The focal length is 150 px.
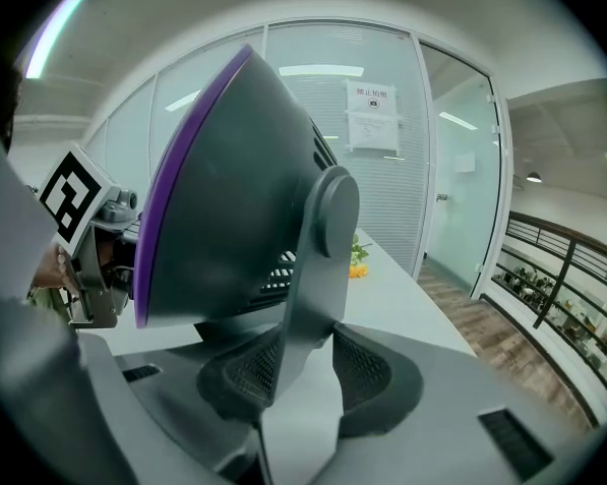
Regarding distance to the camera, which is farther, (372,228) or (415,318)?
(372,228)

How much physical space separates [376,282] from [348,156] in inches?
31.92

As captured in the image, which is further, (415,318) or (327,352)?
(415,318)

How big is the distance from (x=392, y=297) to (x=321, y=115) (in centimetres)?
104.3

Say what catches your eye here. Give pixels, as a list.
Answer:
- railing [561,281]

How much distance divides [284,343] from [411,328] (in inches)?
10.83

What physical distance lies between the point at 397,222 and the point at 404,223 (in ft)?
0.189

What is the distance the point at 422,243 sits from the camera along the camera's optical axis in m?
0.966

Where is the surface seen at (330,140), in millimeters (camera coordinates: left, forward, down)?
(-164, 845, -627)

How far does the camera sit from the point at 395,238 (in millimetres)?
985

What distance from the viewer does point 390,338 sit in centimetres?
7.1

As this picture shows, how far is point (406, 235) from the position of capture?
3.184 ft

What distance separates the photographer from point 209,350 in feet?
0.195

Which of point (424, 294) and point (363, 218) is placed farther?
point (363, 218)

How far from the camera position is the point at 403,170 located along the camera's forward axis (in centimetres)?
84.7

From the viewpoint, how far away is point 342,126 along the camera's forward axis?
0.811 metres

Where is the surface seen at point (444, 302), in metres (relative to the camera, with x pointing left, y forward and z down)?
(-1.511, 1.212, 0.629)

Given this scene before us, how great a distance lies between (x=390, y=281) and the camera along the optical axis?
1.216ft
